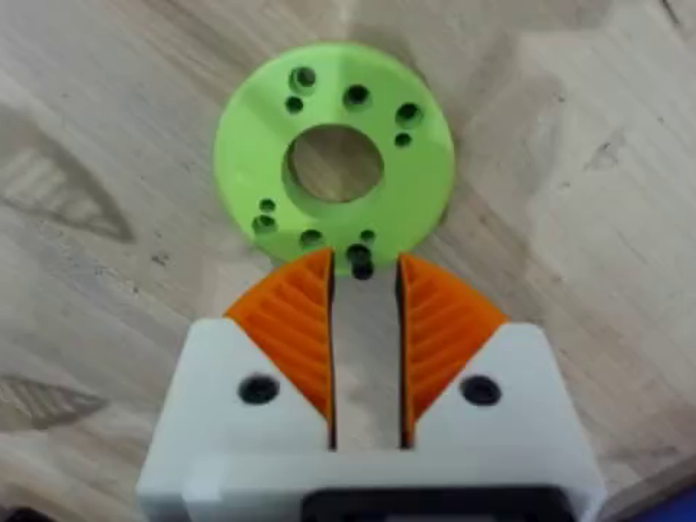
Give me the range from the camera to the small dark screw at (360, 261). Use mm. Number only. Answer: 198
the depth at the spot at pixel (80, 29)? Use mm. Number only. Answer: 190
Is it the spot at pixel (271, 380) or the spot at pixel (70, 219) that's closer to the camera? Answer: spot at pixel (271, 380)
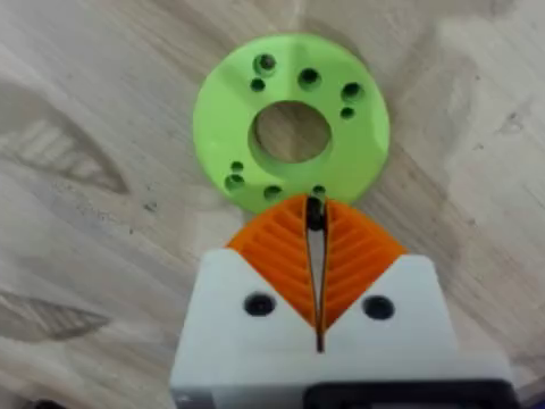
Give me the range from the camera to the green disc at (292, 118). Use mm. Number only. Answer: 198
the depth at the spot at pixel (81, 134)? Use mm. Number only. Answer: 214
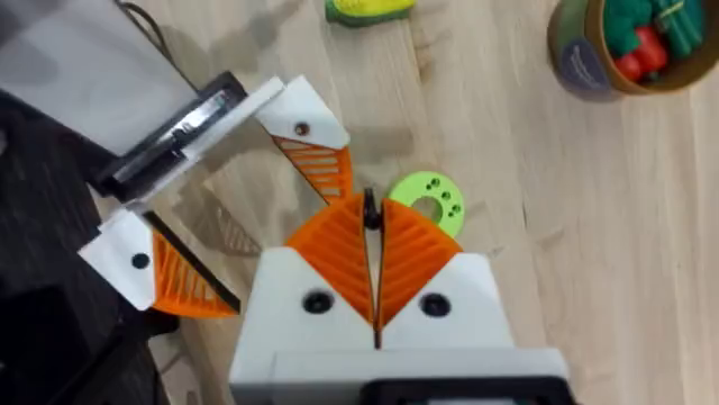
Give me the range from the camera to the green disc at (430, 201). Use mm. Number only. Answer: 463
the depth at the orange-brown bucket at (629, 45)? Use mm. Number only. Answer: 414
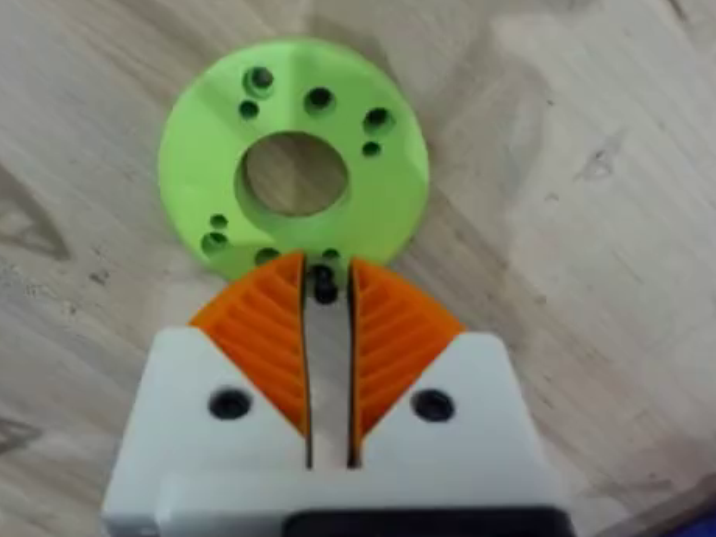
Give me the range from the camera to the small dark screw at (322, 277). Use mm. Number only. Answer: 199
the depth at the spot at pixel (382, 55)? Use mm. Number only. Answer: 183
